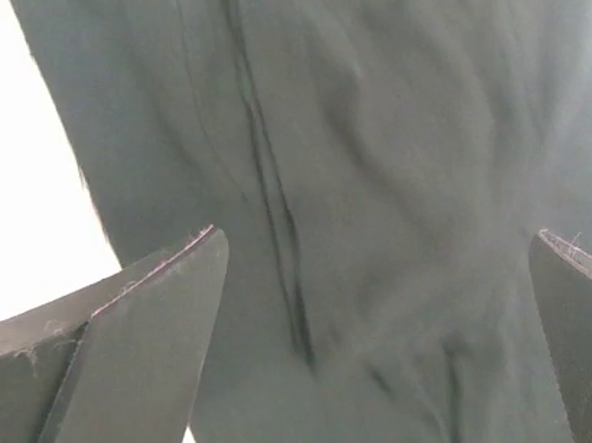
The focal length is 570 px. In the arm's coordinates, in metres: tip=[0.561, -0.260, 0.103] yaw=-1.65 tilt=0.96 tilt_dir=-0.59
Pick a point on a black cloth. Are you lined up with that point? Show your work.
Black cloth: at (311, 35)
Where the gripper would land if it went straight down: (257, 208)
Gap right in the picture ≈ 0.021 m
Gap up in the picture ≈ 0.066 m
Picture right, in the arm's axes = (cos(yaw), sin(yaw)) = (cos(-1.65), sin(-1.65)) = (-0.079, -0.997)
Picture up, in the arm's axes = (-sin(yaw), cos(yaw)) = (0.997, -0.079)
Move = gap right × picture right + gap up × picture up = 0.021 × (-0.079, -0.997) + 0.066 × (0.997, -0.079) = (0.064, -0.026) m
Target = tip + move = (0.561, -0.260) + (0.064, -0.026) = (0.625, -0.286) m
Distance to move = √(0.064² + (-0.026)²) = 0.069 m
Lined up (within 0.02 m)? 0.069 ≥ 0.02, so no
